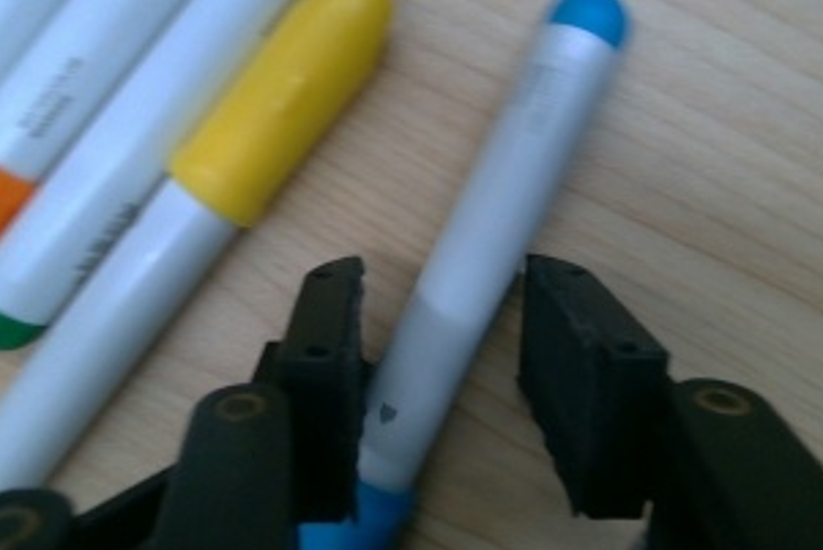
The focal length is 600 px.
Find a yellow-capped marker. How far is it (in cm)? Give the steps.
Position in the image: (280, 99)
Edges: (113, 251), (182, 305)
Span in pixels = sqrt((182 - 113)^2 + (305 - 251)^2) = 88 px
True span ≈ 1.4 cm
Distance = focal length * true span / span in pixels = 600 * 1.4 / 88 = 9.5 cm
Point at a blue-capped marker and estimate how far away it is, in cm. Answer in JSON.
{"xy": [498, 195], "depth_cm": 9.8}
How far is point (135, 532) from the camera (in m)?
0.063
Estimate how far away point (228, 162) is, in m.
0.096
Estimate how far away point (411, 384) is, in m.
0.101
